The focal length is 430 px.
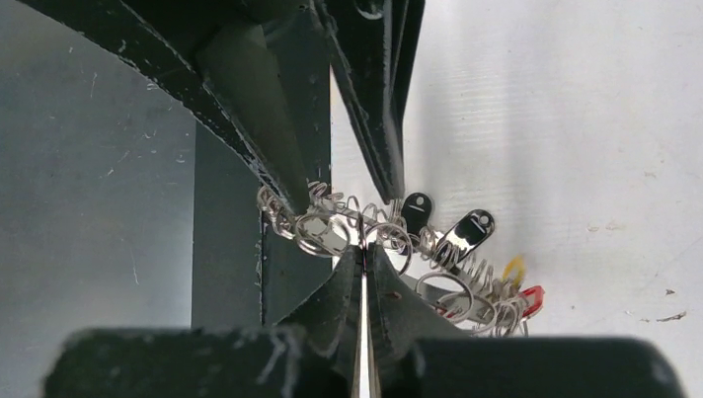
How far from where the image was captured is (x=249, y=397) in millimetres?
30

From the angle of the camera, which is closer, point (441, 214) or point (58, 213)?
point (441, 214)

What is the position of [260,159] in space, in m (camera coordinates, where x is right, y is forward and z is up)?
(-0.031, 0.149, 0.014)

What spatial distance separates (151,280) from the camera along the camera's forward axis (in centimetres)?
38.7

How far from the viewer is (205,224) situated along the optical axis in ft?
1.236

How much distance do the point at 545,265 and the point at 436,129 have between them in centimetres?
12.6

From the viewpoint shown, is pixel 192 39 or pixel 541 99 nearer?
pixel 192 39

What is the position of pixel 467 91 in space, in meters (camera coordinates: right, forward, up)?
(0.088, 0.321, 0.082)

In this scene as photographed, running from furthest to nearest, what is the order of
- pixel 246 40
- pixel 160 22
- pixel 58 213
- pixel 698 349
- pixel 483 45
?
pixel 58 213, pixel 483 45, pixel 698 349, pixel 246 40, pixel 160 22

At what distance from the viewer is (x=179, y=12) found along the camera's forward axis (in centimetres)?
11.6

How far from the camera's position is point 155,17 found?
0.111 meters

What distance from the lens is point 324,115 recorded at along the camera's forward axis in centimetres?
35.6

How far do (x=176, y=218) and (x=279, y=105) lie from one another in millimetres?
262

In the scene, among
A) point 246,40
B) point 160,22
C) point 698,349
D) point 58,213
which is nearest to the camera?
point 160,22

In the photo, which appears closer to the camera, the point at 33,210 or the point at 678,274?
the point at 678,274

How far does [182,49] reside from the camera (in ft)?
0.392

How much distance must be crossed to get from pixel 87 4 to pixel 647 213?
318 millimetres

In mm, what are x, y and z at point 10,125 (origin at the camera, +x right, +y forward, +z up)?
(-358, 460, 77)

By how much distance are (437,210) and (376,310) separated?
0.237m

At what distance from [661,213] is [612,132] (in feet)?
0.206

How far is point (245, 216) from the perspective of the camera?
36.6cm

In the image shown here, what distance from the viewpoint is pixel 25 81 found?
1.510 feet

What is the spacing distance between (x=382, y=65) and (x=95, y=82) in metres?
0.415
